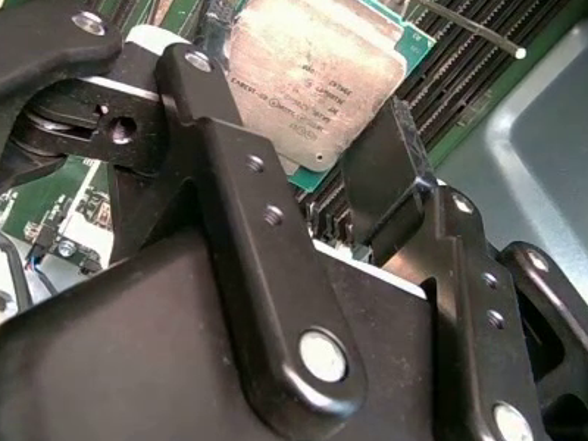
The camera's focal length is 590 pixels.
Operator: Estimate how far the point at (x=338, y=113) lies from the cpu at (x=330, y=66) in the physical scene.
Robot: 1.4 cm
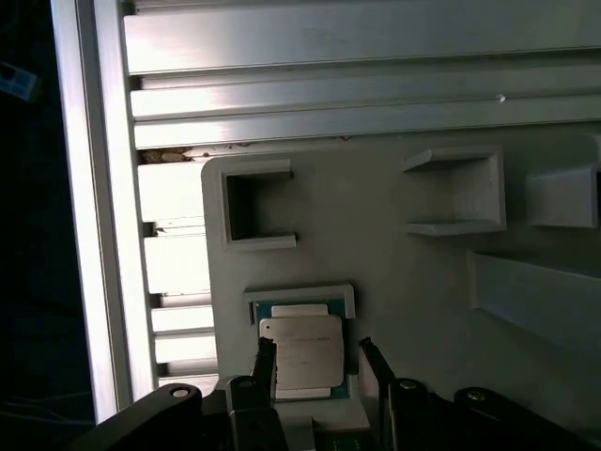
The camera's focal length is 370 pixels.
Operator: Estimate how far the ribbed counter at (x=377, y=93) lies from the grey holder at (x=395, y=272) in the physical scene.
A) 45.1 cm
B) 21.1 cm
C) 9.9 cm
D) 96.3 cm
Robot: C) 9.9 cm
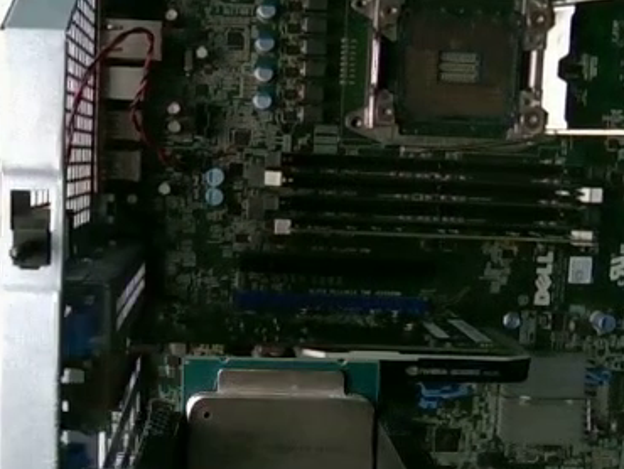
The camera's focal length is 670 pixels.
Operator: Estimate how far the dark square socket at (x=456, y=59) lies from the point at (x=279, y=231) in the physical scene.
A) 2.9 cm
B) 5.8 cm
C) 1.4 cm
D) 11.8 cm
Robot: D) 11.8 cm
